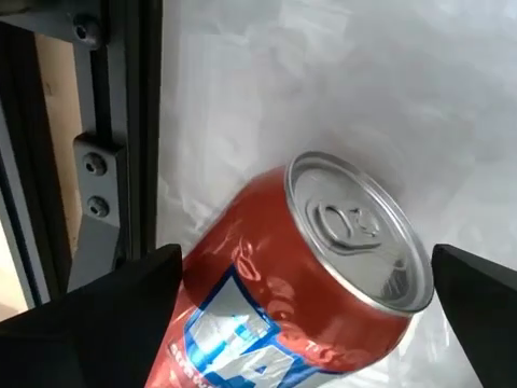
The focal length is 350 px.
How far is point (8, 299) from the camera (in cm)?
26.1
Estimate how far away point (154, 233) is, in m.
0.165
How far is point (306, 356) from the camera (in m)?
0.084
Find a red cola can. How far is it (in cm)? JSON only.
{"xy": [307, 286], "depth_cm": 8.2}
